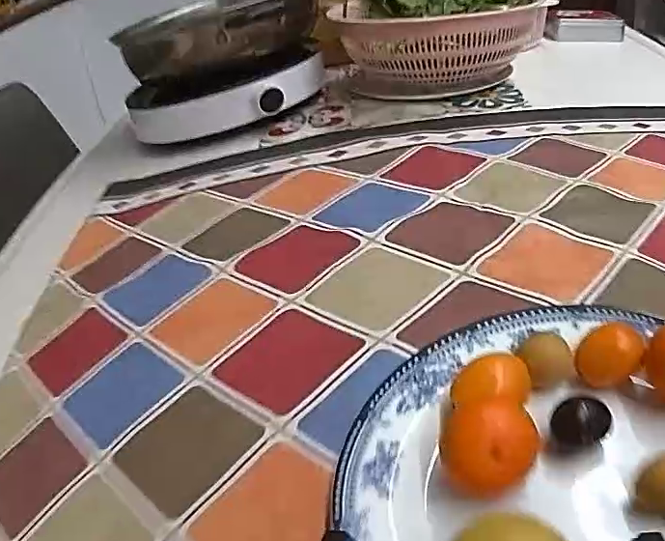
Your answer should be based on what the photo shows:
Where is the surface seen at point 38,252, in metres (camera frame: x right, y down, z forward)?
(-0.296, -0.032, 0.544)

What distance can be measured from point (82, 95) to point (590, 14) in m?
1.40

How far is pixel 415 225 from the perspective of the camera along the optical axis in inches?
16.40

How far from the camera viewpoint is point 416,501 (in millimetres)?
226

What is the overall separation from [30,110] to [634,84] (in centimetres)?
85.9

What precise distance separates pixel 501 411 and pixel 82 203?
21.21 inches

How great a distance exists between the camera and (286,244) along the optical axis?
43.1 centimetres

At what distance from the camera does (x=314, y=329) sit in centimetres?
34.5

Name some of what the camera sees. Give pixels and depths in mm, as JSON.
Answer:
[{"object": "dark purple round fruit", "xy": [582, 422], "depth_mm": 223}, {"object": "white induction cooker", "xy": [225, 72], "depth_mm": 638}, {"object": "brownish kiwi-like fruit", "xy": [545, 357], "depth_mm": 256}, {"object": "white desk", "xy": [577, 77], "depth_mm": 674}, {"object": "smaller tangerine", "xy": [490, 382], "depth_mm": 245}]

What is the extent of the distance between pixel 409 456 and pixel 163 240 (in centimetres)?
31.8

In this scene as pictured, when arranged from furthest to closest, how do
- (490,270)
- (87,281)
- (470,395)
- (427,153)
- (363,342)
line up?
(427,153)
(87,281)
(490,270)
(363,342)
(470,395)

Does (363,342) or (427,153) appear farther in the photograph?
(427,153)

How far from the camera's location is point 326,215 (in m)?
0.46

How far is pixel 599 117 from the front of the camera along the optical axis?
0.55 m

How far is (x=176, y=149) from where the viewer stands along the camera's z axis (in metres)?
0.67

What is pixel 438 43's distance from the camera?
1.859 ft

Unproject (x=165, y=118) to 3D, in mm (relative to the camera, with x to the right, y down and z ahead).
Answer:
(-191, -172, 633)

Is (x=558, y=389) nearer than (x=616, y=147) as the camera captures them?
Yes
